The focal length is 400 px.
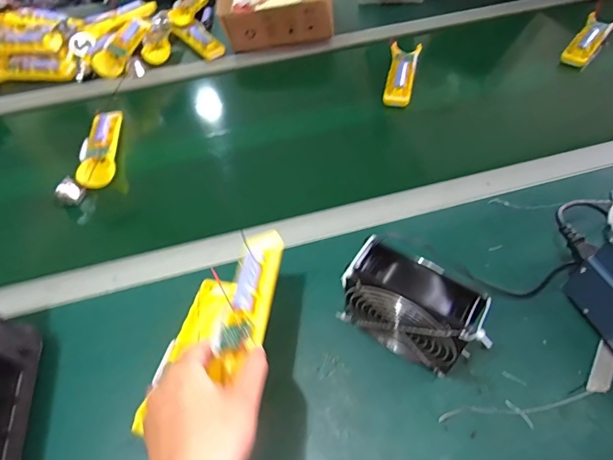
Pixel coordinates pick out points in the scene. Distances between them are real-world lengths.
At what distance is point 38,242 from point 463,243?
3.800 feet

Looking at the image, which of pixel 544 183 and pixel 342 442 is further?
pixel 544 183

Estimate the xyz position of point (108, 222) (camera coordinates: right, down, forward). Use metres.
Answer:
(-0.599, -0.024, 1.265)

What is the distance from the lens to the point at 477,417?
388mm

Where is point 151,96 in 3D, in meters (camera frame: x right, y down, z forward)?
(-0.479, -0.416, 1.263)

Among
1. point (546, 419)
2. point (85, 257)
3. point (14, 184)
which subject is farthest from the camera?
point (85, 257)

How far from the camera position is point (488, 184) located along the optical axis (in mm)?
542

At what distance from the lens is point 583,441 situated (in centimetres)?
36.7

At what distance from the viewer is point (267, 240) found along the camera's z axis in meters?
0.427

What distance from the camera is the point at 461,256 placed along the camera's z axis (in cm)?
48.6

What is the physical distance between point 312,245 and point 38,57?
70.2cm

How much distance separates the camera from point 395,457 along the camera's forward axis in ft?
1.238

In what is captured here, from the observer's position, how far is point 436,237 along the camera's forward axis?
1.638 ft

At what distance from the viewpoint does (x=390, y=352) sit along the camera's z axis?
0.434 m

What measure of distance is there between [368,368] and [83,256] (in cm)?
108.9

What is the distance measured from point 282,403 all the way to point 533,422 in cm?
24.1

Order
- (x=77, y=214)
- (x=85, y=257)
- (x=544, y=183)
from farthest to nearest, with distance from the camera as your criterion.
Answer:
(x=85, y=257), (x=77, y=214), (x=544, y=183)

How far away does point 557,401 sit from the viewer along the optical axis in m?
0.386

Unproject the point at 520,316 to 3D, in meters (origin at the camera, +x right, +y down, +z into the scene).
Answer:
(0.235, 0.095, 0.436)

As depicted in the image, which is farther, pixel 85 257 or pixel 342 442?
pixel 85 257

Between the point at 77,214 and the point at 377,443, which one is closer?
the point at 377,443

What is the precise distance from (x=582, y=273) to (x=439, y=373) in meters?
0.181

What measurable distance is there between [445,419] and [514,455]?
6.4 centimetres
